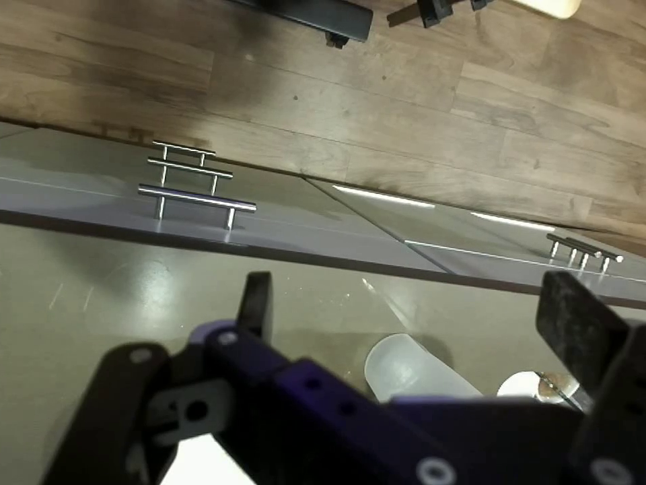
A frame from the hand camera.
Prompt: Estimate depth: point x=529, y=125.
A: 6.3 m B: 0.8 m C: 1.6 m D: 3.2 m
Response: C

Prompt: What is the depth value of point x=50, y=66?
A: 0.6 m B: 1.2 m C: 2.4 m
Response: B

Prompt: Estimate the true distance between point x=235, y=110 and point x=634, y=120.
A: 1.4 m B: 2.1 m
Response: A

